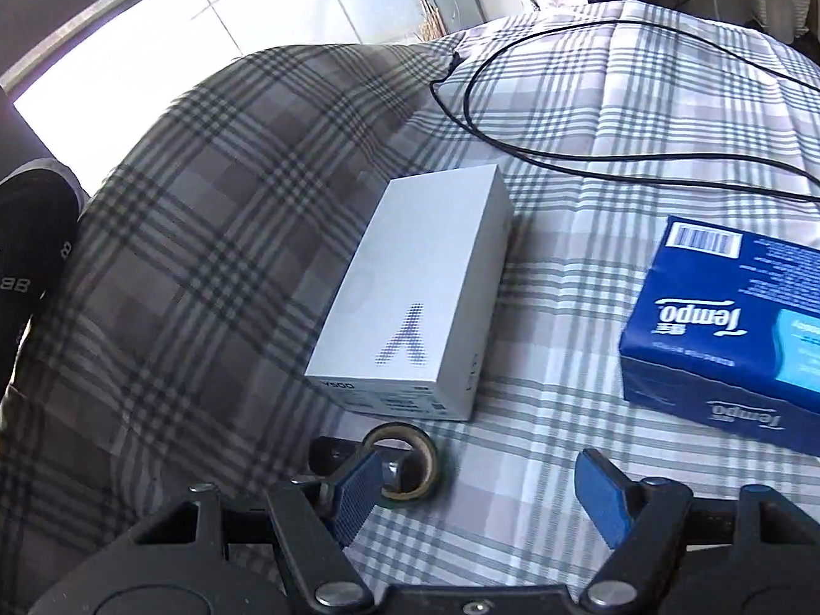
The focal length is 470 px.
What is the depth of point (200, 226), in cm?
25.9
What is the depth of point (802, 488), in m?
0.192
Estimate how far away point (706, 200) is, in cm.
30.7
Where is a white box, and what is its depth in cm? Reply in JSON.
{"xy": [422, 300], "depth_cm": 27.2}
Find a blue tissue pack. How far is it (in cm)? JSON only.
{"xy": [778, 343], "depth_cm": 17.7}
